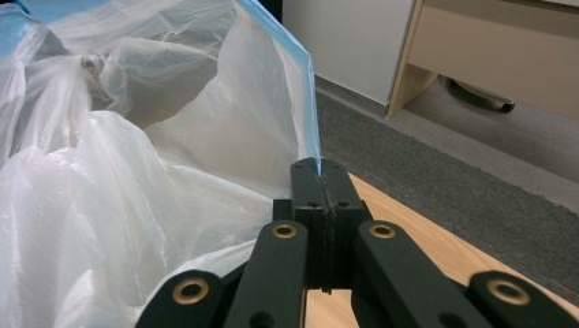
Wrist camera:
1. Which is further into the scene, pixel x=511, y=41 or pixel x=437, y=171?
pixel x=437, y=171
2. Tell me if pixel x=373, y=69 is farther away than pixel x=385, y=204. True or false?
true
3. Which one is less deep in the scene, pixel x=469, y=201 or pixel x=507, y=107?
pixel x=469, y=201
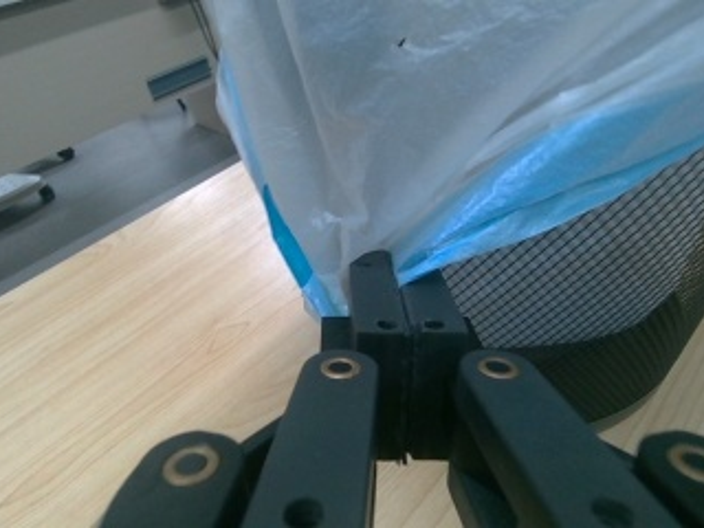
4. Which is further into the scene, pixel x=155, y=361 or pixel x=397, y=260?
pixel x=155, y=361
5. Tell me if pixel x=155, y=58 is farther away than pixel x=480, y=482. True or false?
true
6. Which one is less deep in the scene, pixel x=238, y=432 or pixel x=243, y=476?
pixel x=243, y=476
